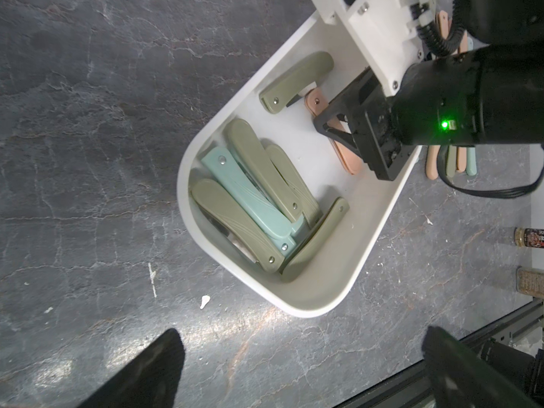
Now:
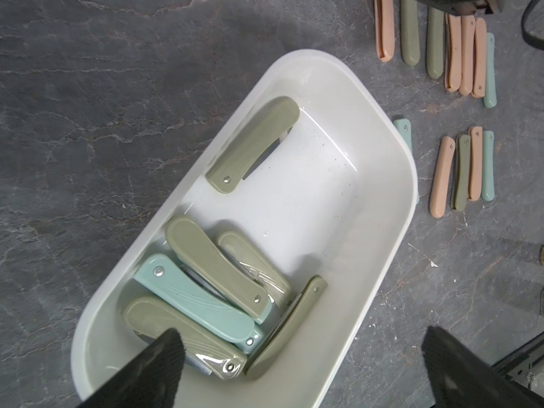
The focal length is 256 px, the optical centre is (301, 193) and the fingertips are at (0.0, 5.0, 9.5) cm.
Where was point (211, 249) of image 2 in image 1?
[262, 152]
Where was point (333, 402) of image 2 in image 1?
[347, 328]
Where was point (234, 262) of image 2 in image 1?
[277, 169]
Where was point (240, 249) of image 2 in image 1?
[282, 161]
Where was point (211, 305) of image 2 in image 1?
[260, 200]
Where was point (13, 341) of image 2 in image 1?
[96, 202]
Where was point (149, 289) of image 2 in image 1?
[213, 173]
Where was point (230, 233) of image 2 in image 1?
[275, 147]
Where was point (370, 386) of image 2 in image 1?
[378, 321]
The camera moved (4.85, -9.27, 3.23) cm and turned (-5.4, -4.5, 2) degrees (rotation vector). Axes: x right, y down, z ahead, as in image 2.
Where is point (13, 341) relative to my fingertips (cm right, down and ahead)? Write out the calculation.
In image 1: (96, 202)
Lens distortion: small
Without the rotation = (96, 202) rotated by (5.4, 4.5, -2) degrees = (127, 184)
Disparity in y = 184 - 341 = -157 px
Pixels from centre = 184 - 193 = -9 px
Depth = (focal length × move down - pixels from centre × move ahead) / disparity = (256 × (-9.27) - (-9) × 3.23) / (-157) = (-2373.12 - (-29.07)) / (-157) = -2344.05 / (-157) = 14.9 cm
Right of the camera ≈ -16.8 cm
Down from the camera ≈ 8.0 cm
Offset = (right, down, depth) - fingertips = (-16.8, 8.0, 14.9) - (0.0, 5.0, 9.5) = (-16.8, 3.0, 5.4) cm
Would the fingertips close on that exact spot? no
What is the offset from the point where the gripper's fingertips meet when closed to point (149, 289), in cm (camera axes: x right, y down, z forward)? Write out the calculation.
In image 1: (213, 173)
Lens distortion: small
Without the rotation = (213, 173) rotated by (5.4, 4.5, -2) degrees = (233, 152)
Disparity in y = 152 - 289 = -137 px
Pixels from centre = 152 - 193 = -41 px
Depth = (focal length × move down - pixels from centre × move ahead) / disparity = (256 × (-9.27) - (-41) × 3.23) / (-137) = (-2373.12 - (-132.43)) / (-137) = -2240.69 / (-137) = 16.4 cm
Right of the camera ≈ -9.7 cm
Down from the camera ≈ 5.7 cm
Offset = (right, down, depth) - fingertips = (-9.7, 5.7, 16.4) - (0.0, 5.0, 9.5) = (-9.7, 0.7, 6.9) cm
Would the fingertips close on that exact spot? no
